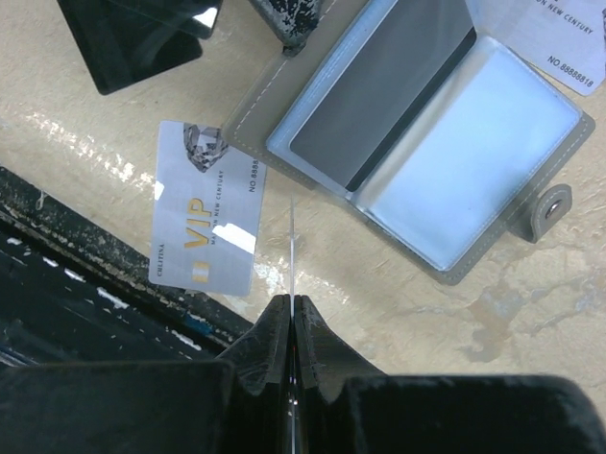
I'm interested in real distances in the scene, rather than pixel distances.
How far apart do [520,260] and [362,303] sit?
86 millimetres

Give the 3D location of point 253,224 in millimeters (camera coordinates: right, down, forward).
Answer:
(-26, -1, 214)

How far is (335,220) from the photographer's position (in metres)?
0.214

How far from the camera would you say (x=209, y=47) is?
0.193 m

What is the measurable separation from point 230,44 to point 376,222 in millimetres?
108

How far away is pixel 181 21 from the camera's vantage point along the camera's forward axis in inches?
7.44

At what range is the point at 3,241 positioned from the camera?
0.700 feet

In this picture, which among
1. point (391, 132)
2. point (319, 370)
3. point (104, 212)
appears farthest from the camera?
point (104, 212)

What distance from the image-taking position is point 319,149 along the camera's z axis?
0.168m

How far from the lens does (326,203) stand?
0.212m

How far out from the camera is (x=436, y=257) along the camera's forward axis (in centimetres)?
21.0

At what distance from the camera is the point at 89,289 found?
22.0 cm

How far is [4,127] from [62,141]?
2.9 cm

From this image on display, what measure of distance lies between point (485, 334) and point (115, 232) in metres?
0.208

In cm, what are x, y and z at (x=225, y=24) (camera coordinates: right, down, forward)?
(-3.6, -9.2, 19.1)

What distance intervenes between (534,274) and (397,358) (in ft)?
0.284

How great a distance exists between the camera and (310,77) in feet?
0.493

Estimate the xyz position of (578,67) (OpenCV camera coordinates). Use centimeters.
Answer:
(12.8, -7.4, 19.4)

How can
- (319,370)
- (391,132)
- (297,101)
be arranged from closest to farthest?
(319,370) → (297,101) → (391,132)

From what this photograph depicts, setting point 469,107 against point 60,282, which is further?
point 60,282

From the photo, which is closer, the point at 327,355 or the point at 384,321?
the point at 327,355

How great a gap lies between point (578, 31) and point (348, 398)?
0.221 m

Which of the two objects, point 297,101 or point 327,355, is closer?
point 327,355
